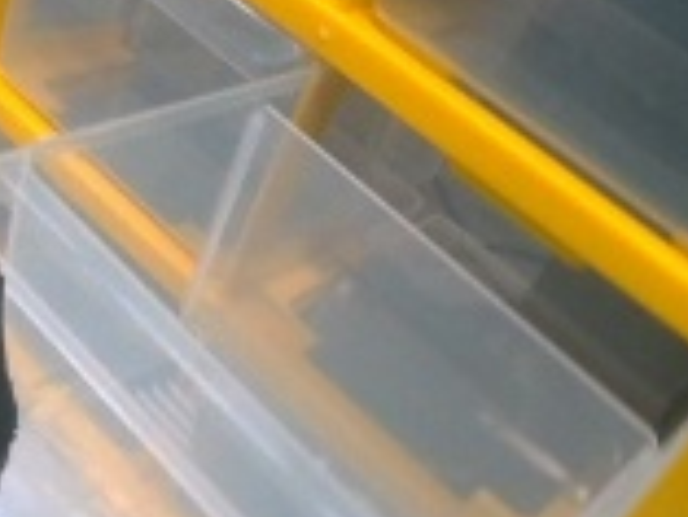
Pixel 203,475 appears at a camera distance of 152 millimetres.
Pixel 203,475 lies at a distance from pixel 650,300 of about 100 millimetres.
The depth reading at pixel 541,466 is 203 millimetres.
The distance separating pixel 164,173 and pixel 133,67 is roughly 85 millimetres.
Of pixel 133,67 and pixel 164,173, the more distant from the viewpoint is pixel 133,67.
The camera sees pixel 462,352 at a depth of 207 millimetres.
